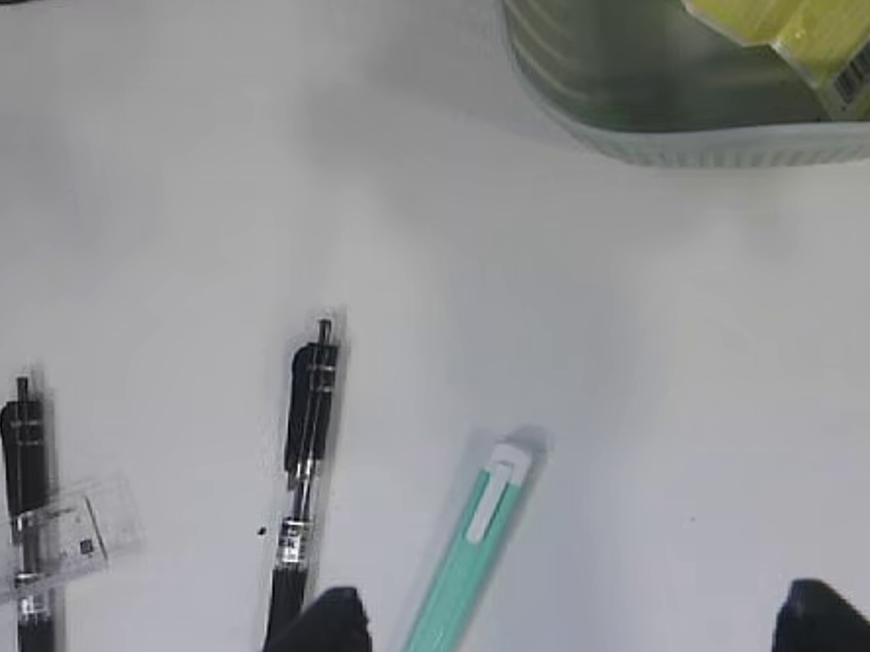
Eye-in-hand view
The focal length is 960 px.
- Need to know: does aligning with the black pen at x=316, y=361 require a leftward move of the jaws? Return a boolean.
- True
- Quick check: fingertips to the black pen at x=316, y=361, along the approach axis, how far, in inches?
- 9.0 inches
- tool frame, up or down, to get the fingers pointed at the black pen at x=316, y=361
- Down
